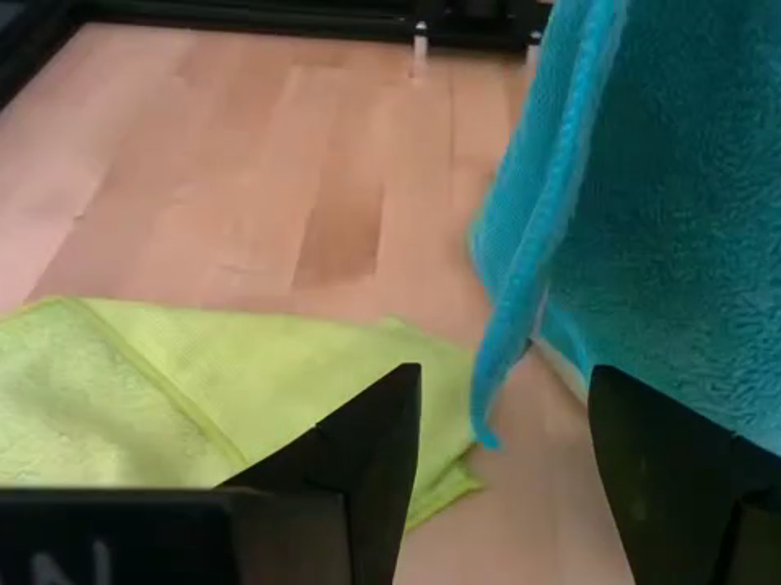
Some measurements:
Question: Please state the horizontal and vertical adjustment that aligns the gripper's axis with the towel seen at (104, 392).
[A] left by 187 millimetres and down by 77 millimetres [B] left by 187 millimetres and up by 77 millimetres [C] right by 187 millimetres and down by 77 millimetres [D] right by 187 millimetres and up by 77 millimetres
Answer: [A]

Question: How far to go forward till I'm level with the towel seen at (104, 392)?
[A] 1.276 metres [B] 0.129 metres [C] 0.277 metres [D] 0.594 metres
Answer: [B]

